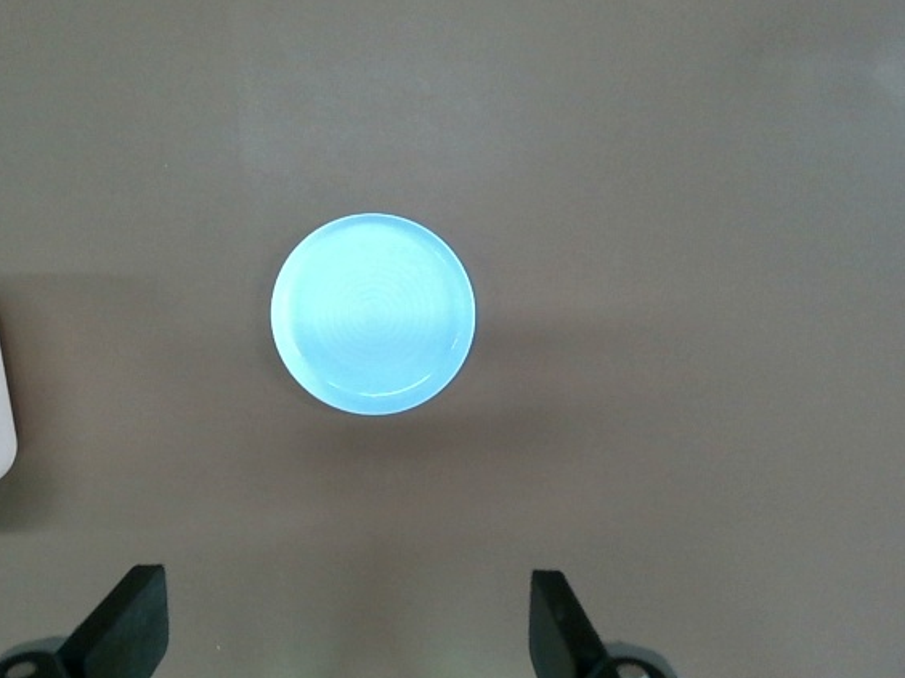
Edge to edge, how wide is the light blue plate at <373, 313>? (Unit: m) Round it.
0.19 meters wide.
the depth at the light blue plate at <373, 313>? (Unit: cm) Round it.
Maybe 58 centimeters.
